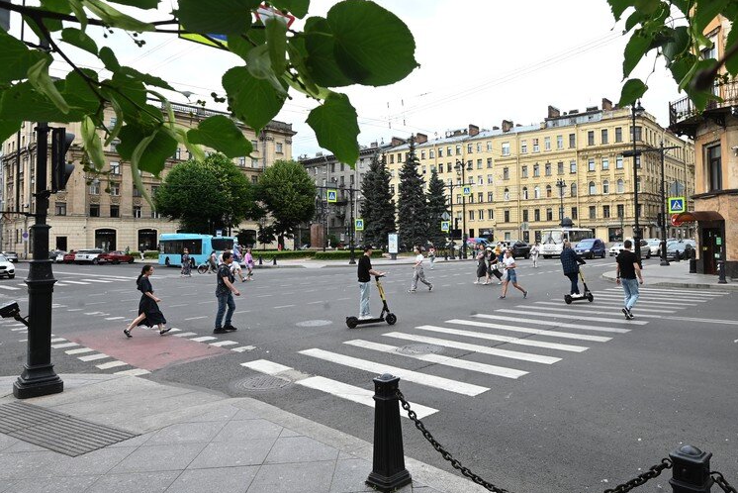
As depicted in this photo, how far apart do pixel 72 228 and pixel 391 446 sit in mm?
66202

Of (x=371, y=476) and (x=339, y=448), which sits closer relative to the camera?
(x=371, y=476)

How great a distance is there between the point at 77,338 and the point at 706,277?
26.0m

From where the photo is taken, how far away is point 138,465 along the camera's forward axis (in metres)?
4.70

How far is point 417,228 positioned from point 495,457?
189ft

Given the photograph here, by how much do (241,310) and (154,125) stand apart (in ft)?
49.3

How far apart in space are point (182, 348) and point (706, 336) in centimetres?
1064

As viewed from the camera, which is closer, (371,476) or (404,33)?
(404,33)

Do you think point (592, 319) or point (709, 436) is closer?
point (709, 436)

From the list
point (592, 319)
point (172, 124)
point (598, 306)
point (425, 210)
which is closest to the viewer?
point (172, 124)

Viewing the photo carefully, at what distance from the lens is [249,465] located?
4.62 m

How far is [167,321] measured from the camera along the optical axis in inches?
559

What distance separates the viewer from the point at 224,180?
51695 mm

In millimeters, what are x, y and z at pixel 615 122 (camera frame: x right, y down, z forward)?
(36286, -18311, 74265)

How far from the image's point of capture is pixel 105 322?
14.3 m

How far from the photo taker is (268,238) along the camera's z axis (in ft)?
219

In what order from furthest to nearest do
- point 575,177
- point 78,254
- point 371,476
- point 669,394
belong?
point 575,177 > point 78,254 > point 669,394 > point 371,476

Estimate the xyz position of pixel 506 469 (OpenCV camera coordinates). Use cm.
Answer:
(124, 201, 475)

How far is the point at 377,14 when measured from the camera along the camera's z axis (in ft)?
3.26

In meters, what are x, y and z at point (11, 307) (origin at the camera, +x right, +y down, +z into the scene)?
(-5.52, 0.93, 8.13)

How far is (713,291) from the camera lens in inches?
768

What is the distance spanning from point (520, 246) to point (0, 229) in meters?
67.9

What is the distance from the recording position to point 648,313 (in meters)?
14.0
